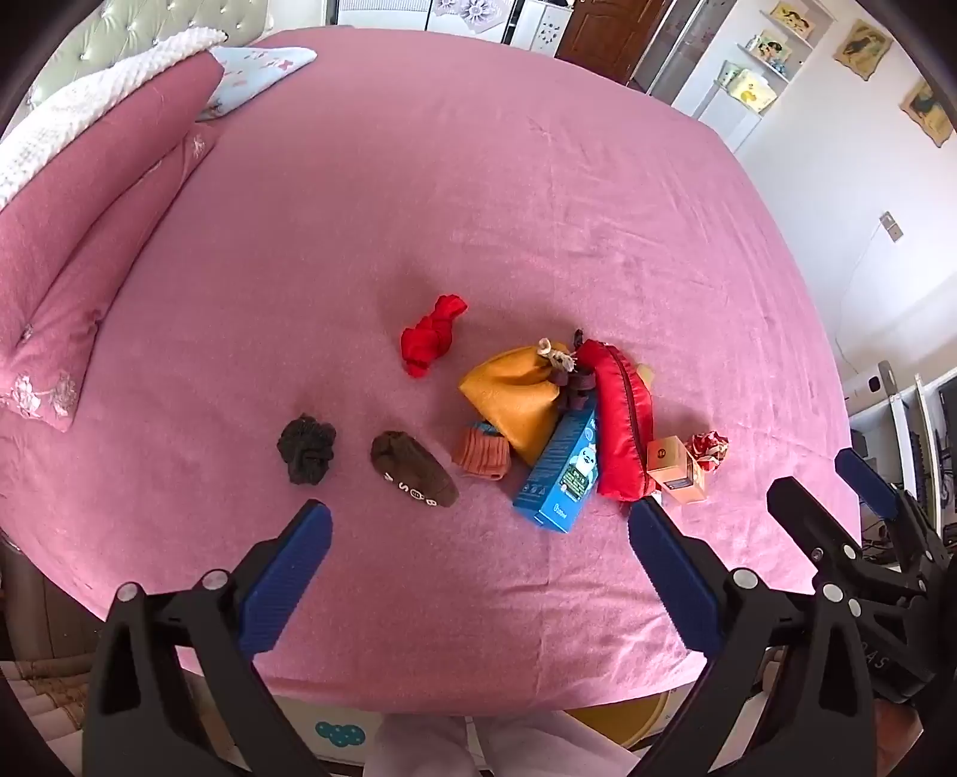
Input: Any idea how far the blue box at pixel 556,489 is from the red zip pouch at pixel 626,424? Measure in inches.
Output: 4.0 inches
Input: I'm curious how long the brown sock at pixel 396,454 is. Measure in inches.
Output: 3.9 inches
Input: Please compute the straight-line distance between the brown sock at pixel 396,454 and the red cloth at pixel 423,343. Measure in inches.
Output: 4.6 inches
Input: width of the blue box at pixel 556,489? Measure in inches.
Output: 2.4 inches
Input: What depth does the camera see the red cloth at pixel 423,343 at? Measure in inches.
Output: 14.8 inches
